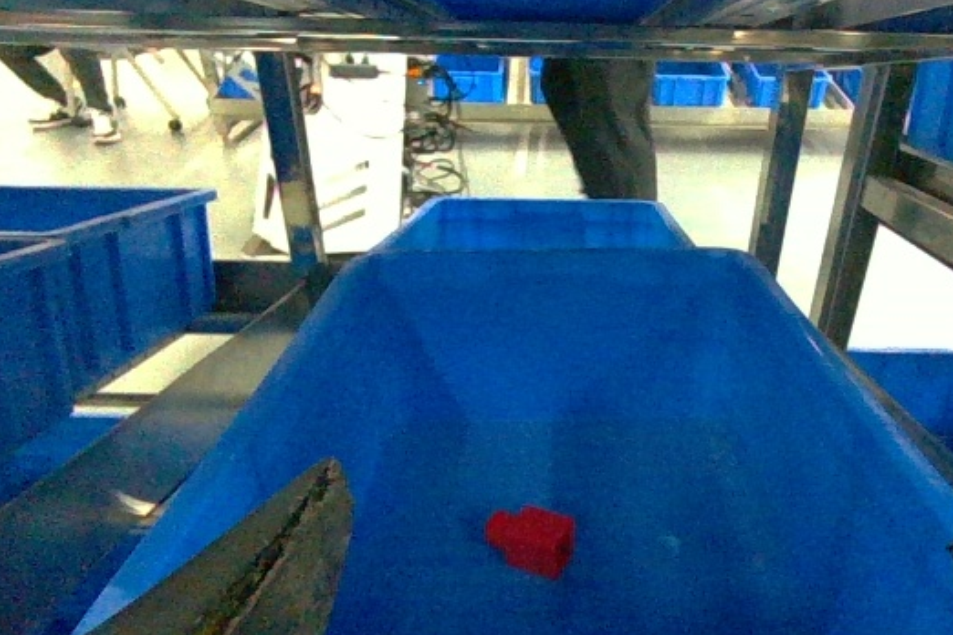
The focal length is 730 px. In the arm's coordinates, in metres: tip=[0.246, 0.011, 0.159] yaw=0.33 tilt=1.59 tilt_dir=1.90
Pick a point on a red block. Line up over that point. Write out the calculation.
Red block: at (535, 537)
Going straight down, the gripper lands: below the picture
Error right in the picture ≈ -0.036 m
Error up in the picture ≈ 0.285 m
Picture right, in the arm's axes = (cos(yaw), sin(yaw)) = (cos(0.33), sin(0.33)) = (0.946, 0.324)
Picture up, in the arm's axes = (-sin(yaw), cos(yaw)) = (-0.324, 0.946)
Move = error right × picture right + error up × picture up = -0.036 × (0.946, 0.324) + 0.285 × (-0.324, 0.946) = (-0.126, 0.258) m
New position = tip + move = (0.246, 0.011) + (-0.126, 0.258) = (0.120, 0.269) m
Length of the move = √((-0.126)² + 0.258²) = 0.287 m
Lined up before moving (within 0.02 m)? 0.287 ≥ 0.02, so no
